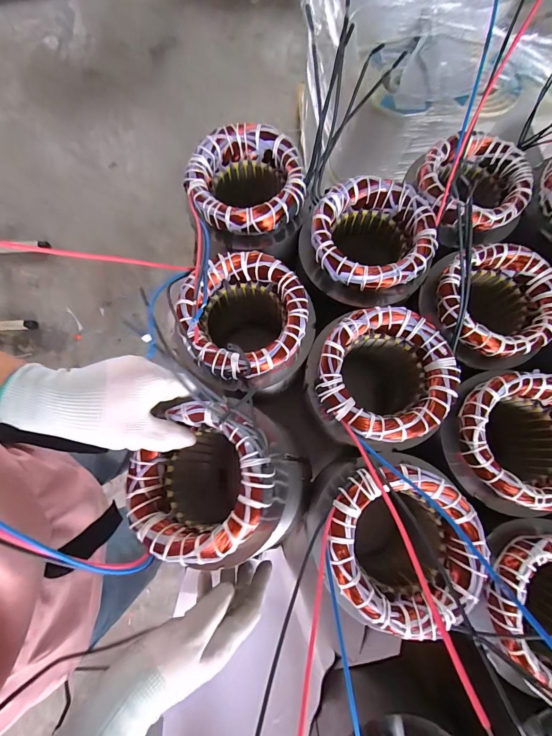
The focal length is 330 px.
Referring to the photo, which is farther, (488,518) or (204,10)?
(204,10)

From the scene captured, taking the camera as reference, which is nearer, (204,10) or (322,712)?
(322,712)

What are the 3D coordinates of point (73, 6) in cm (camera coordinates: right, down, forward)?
(-106.7, -190.4, 174.3)

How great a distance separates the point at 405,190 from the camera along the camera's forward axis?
37.0 centimetres

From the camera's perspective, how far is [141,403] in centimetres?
28.6

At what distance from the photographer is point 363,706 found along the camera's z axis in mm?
336

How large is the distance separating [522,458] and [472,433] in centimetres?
13.4

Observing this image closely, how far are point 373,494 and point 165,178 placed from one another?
5.939 feet

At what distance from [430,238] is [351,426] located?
22.0cm

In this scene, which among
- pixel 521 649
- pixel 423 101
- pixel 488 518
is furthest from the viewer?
pixel 423 101

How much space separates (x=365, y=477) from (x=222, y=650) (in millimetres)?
189

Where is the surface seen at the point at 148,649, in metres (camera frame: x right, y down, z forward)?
(-0.100, 0.223, 0.261)

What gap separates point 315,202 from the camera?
0.378 meters

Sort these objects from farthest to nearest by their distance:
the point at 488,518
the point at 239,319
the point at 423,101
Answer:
the point at 423,101, the point at 239,319, the point at 488,518

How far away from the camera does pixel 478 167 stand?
0.428m

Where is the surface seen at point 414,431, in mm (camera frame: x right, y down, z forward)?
(130, 60, 312)

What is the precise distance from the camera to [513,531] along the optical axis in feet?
1.090

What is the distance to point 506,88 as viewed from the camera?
766 millimetres

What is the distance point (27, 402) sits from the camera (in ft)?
0.864

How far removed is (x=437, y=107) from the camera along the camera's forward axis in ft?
2.528

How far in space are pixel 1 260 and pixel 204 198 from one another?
159.7 centimetres

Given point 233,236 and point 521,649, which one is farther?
point 233,236

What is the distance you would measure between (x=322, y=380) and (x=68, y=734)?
326 millimetres
